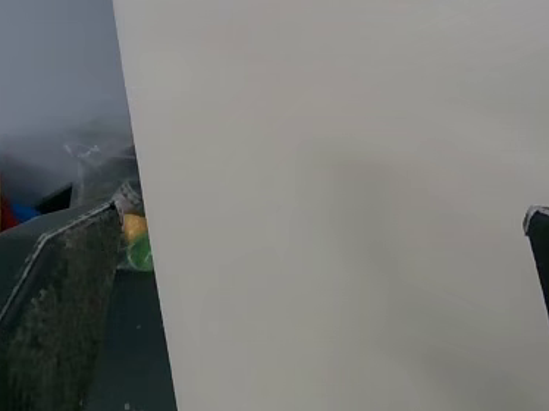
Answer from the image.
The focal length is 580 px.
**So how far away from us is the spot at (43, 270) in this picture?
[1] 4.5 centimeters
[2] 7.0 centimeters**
2

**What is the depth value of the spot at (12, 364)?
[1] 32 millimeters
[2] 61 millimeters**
2

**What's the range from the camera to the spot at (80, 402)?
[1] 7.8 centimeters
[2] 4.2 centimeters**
1

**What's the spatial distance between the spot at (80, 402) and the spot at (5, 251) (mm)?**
23 millimeters

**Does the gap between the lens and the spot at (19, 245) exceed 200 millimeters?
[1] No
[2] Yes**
1

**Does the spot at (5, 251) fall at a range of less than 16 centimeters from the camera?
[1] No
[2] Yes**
2

